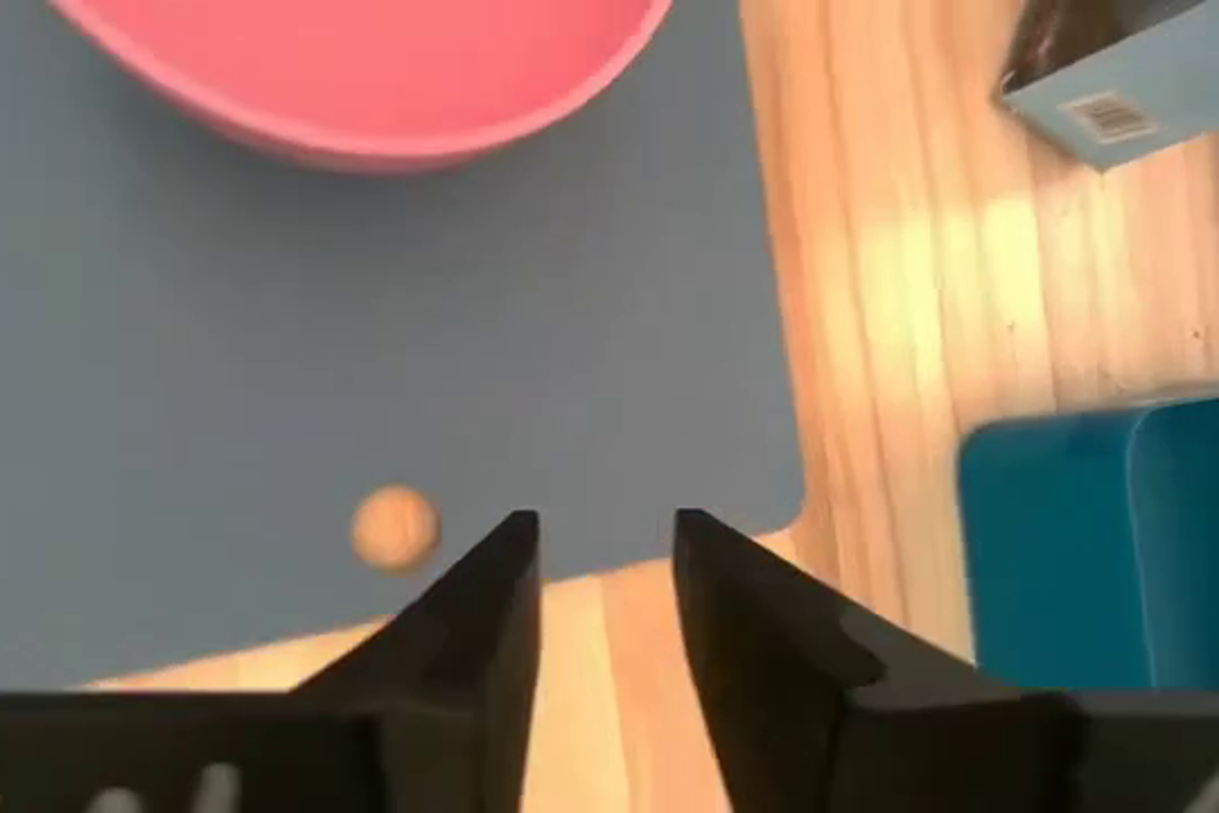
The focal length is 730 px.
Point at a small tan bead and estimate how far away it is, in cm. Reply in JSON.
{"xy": [393, 525], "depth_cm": 21.7}
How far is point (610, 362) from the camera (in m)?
0.241
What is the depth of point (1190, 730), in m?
0.035
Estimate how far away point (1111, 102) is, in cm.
26.8
